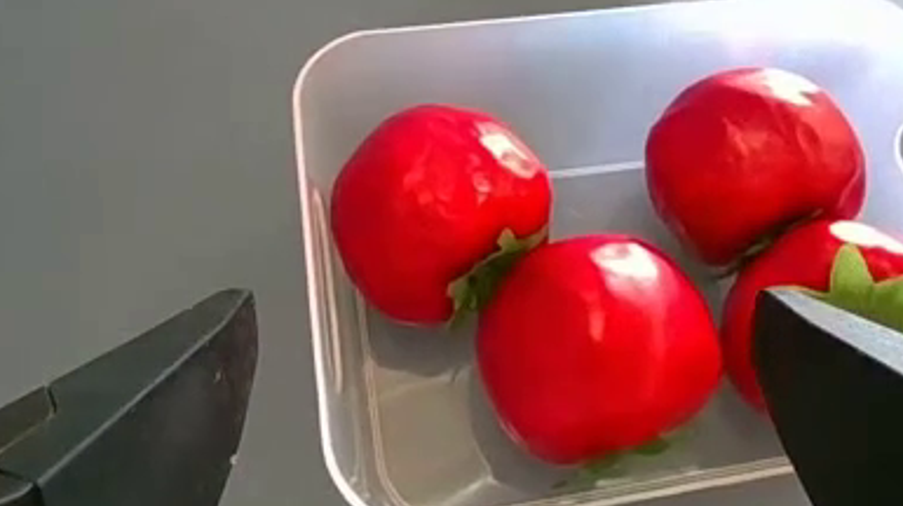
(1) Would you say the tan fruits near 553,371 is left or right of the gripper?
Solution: no tan fruits in this image
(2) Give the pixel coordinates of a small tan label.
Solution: not found
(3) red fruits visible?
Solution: yes
